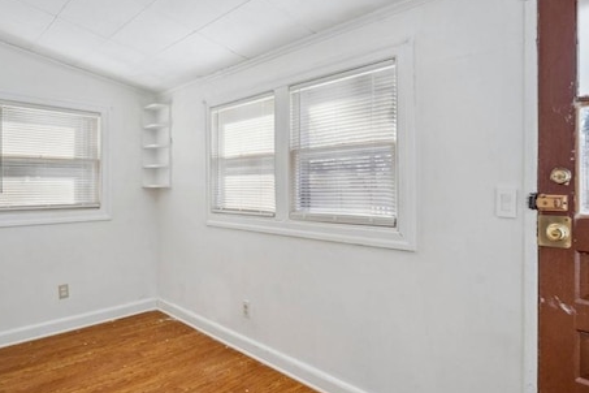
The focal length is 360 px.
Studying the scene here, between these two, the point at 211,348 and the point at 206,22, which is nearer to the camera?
the point at 206,22

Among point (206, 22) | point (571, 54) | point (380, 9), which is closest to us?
point (571, 54)

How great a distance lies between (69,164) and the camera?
138 inches

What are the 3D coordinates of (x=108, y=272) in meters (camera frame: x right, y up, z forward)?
(-1.89, -0.77, 3.69)

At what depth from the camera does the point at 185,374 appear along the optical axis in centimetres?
261

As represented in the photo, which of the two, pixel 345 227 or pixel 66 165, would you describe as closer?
pixel 345 227

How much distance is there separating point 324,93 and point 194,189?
67.9 inches

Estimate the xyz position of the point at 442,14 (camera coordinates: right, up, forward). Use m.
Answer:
(0.74, 0.90, 1.79)

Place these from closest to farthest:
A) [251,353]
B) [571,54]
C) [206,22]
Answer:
[571,54], [206,22], [251,353]

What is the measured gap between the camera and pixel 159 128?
3.89 m

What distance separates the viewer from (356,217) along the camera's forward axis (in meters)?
2.19

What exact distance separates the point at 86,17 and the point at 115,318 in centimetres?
276

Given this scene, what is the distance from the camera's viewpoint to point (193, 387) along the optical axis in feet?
8.01

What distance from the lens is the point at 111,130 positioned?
3.70 meters

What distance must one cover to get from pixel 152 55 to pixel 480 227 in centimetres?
277

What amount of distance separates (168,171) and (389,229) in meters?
2.62

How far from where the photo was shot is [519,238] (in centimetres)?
156

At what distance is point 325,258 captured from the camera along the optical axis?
2350mm

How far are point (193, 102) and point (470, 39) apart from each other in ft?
8.33

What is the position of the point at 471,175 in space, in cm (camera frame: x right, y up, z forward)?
(84, 10, 170)

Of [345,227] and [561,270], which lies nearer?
[561,270]

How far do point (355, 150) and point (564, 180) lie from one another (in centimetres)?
107

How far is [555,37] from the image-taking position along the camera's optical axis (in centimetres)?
146
